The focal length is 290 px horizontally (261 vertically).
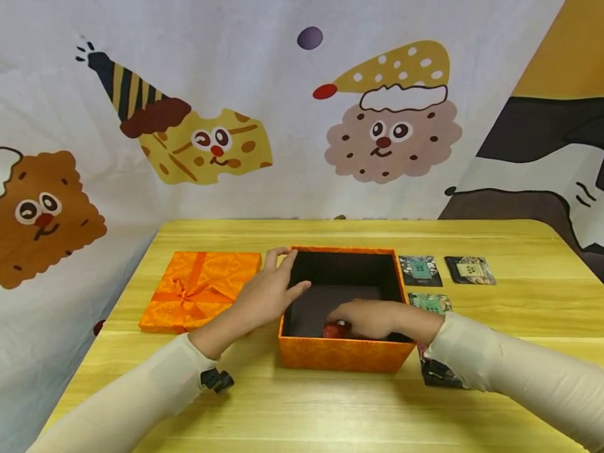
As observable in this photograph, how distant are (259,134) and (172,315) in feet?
1.339

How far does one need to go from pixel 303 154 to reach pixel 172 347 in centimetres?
44.2

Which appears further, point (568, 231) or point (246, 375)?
point (568, 231)

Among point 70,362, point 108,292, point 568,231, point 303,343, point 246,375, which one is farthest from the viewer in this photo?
point 568,231

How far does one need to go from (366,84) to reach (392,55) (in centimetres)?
5.9

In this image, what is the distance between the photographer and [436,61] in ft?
1.559

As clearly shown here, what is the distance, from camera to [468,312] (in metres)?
0.578

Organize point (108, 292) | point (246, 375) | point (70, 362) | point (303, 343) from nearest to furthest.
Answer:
point (303, 343) < point (246, 375) < point (70, 362) < point (108, 292)

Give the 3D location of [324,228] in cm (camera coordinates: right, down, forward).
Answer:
(6.1, 0.5, 77.2)

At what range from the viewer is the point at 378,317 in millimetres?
390

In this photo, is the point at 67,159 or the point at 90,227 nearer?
the point at 67,159

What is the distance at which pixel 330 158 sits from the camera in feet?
2.029

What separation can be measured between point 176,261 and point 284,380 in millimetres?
347

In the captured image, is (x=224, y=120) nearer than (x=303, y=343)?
No

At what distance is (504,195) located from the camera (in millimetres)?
728

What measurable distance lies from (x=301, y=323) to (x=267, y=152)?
38.5 cm

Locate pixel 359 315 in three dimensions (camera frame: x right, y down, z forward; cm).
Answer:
(8.2, 13.8, 41.5)

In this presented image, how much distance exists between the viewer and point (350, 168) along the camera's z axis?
2.139ft

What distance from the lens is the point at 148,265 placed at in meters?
0.665

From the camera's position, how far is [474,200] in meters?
0.735

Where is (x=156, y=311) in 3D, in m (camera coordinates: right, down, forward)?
(-0.264, 0.171, 0.540)

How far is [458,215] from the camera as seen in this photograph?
2.552 feet

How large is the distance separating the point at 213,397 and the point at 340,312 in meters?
0.250
